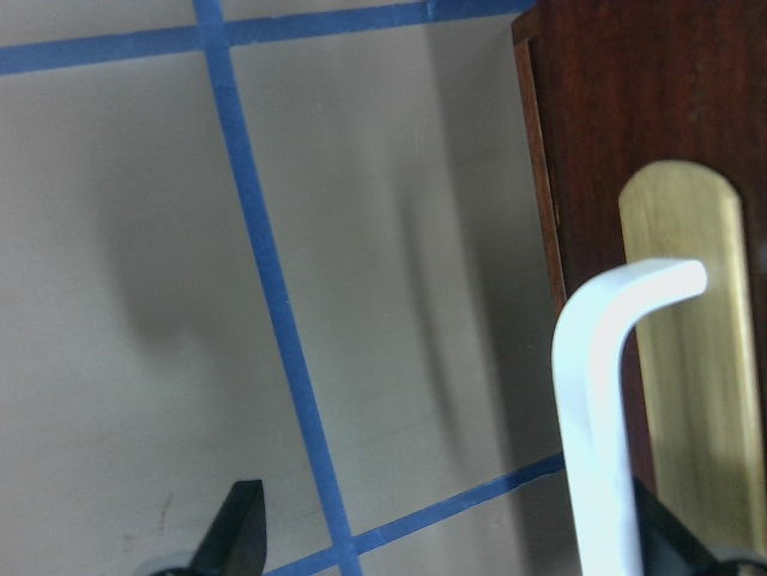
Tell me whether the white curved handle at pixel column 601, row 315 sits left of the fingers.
no
